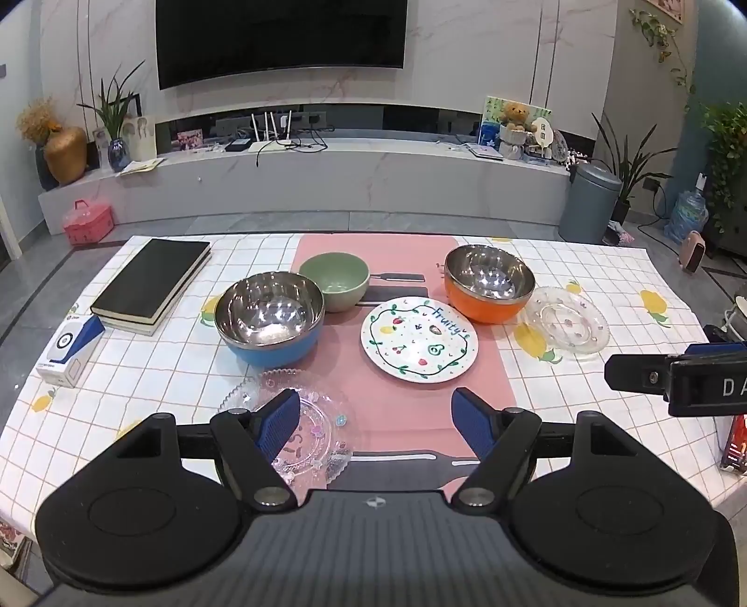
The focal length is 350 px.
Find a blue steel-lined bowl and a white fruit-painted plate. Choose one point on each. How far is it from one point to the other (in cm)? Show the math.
Blue steel-lined bowl: at (270, 319), depth ≈ 41.3 cm
White fruit-painted plate: at (419, 337), depth ≈ 44.7 cm
Difference across the image ≈ 18.8 cm
Depth difference = 44.7 - 41.3 = 3.4 cm
Total distance = √(difference across the image² + depth difference²) = √(18.8² + 3.4²) = 19.1 cm
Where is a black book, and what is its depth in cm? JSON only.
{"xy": [152, 280], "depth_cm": 48.3}
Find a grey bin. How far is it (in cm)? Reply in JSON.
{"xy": [589, 203], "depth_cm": 139.0}
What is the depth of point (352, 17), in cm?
115.1
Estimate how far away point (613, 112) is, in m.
1.426
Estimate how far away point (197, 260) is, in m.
0.537
